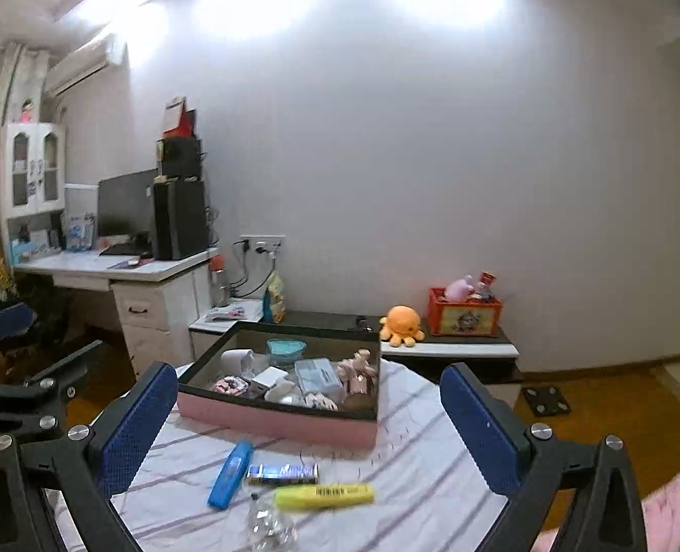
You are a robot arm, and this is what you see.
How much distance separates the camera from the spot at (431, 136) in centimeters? 134 cm
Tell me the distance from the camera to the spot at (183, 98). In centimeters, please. 119 cm
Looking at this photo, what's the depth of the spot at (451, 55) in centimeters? 122 cm
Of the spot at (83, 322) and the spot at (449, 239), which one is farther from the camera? the spot at (83, 322)
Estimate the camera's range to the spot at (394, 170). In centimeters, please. 140 cm
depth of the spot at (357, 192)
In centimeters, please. 145 cm
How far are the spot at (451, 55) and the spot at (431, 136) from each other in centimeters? 48 cm
